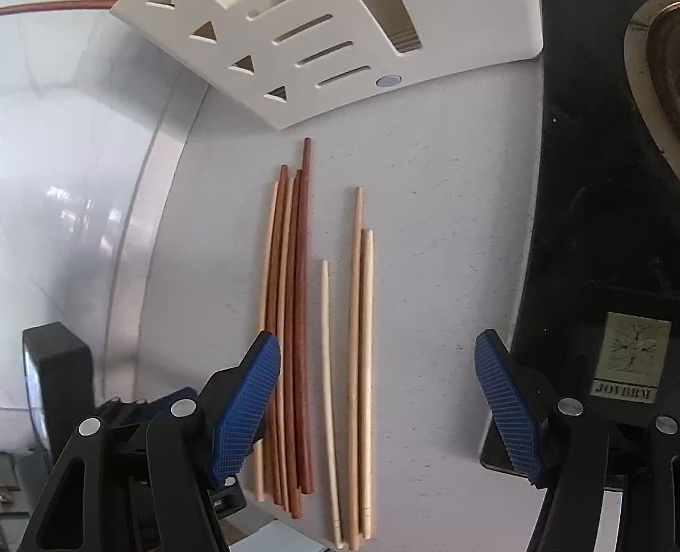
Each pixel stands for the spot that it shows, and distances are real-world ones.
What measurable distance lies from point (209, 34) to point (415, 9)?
0.12 meters

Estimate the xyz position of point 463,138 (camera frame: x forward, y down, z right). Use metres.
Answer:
(0.191, -0.082, 0.073)

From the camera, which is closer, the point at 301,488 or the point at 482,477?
the point at 482,477

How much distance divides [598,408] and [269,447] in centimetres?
20.6

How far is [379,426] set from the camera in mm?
193

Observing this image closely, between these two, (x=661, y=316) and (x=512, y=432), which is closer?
(x=512, y=432)

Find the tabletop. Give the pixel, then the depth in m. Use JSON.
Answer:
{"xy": [442, 222], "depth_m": 0.192}

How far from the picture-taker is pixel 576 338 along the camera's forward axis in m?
0.14

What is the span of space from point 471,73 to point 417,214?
0.342 feet

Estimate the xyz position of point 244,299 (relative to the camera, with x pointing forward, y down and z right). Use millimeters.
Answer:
(261, 18, -72)

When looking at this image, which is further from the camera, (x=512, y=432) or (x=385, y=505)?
(x=385, y=505)

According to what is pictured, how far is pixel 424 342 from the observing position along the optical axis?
0.19m

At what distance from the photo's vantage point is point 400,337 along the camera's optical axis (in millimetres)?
195

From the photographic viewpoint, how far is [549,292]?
0.15 metres

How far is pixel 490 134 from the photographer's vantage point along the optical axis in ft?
0.60

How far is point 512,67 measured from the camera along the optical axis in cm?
17.7

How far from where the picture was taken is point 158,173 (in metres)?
0.33

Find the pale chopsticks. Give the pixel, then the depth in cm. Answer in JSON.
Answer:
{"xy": [356, 337], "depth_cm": 20.7}

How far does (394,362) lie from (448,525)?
10.7 centimetres
